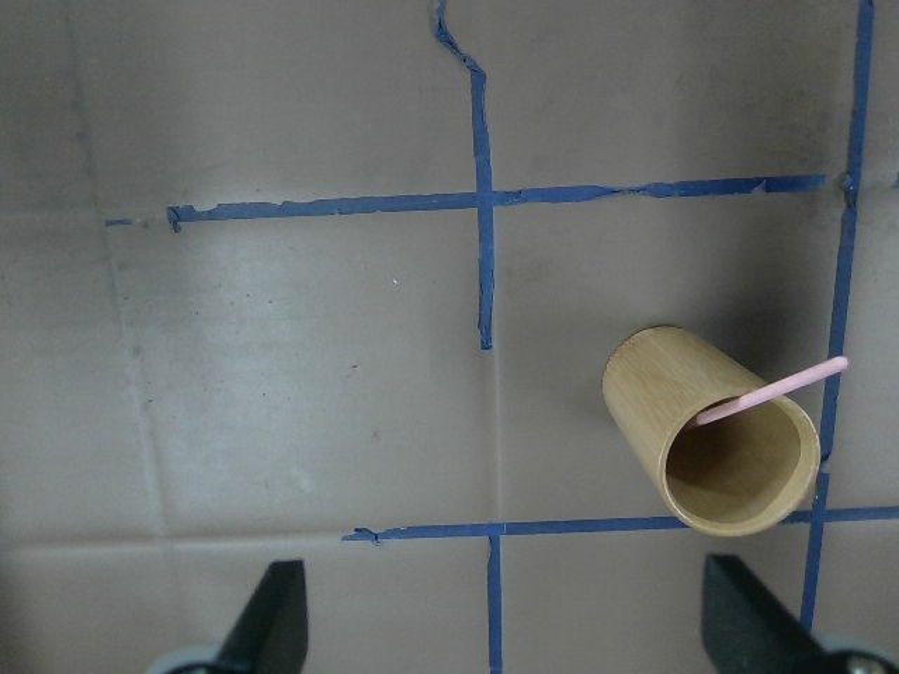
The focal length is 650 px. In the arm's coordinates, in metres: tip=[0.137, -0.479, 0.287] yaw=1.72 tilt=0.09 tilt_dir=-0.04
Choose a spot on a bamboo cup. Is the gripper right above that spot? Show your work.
Bamboo cup: pixel (732, 476)
Spot straight below the gripper: (478, 344)
Offset right in the picture ≈ 0.148 m
Offset up in the picture ≈ -0.066 m
Picture right, in the arm's axes = (cos(yaw), sin(yaw)) = (cos(1.72), sin(1.72)) = (-0.149, 0.989)
Picture up, in the arm's axes = (-sin(yaw), cos(yaw)) = (-0.989, -0.149)
Move = offset right × picture right + offset up × picture up = 0.148 × (-0.149, 0.989) + (-0.066) × (-0.989, -0.149) = (0.043, 0.156) m
New position = tip + move = (0.137, -0.479) + (0.043, 0.156) = (0.180, -0.323) m
Distance to move = √(0.043² + 0.156²) = 0.162 m
Lined up (within 0.02 m)? 0.162 ≥ 0.02, so no
